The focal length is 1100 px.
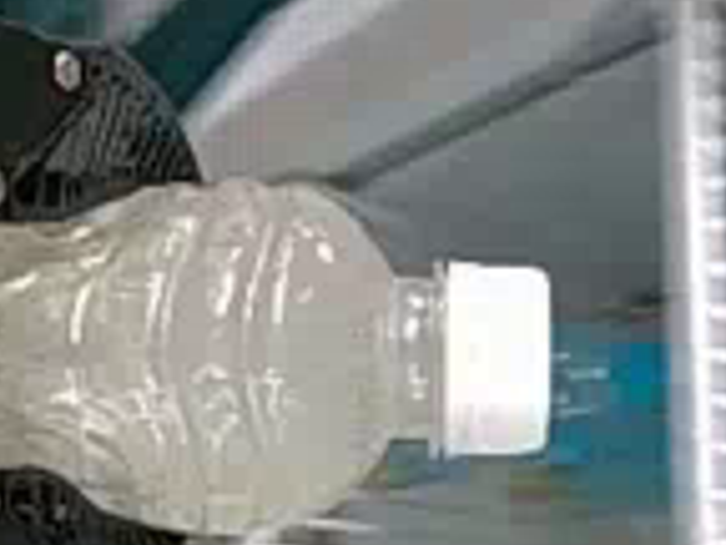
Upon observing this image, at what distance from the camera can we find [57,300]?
6.06 inches

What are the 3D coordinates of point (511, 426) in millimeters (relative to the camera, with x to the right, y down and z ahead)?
(23, 24, 167)

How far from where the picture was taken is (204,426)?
6.15 inches

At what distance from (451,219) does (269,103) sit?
160 millimetres

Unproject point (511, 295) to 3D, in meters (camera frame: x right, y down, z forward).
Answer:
(0.023, 0.004, 0.168)

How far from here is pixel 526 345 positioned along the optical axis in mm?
166

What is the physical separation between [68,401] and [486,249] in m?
0.59

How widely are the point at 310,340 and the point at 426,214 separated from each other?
533 mm

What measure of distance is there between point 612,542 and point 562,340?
1.116 ft

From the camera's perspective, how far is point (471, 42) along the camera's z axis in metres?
0.51

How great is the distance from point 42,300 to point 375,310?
4.5 cm

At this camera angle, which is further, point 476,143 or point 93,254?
point 476,143

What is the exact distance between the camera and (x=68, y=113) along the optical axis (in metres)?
0.16

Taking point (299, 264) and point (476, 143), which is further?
point (476, 143)

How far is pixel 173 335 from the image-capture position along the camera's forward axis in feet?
0.51

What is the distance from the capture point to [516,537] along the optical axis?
2.701 feet

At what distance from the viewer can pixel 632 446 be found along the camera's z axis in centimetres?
50.7

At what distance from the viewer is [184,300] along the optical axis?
0.16 m

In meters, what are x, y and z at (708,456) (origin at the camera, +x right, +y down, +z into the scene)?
(0.115, 0.061, 0.351)
